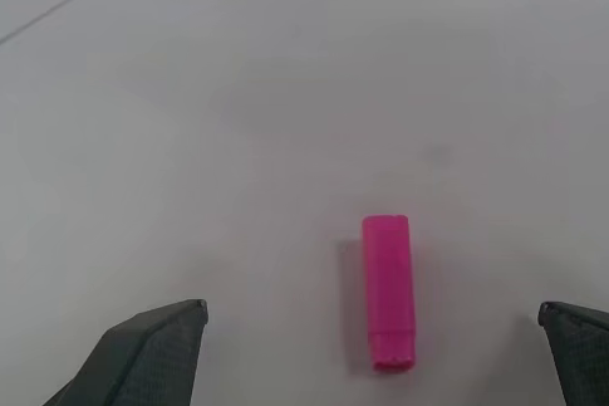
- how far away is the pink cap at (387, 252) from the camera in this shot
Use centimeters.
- 10.5 centimeters
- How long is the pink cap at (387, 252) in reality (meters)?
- 0.033 meters
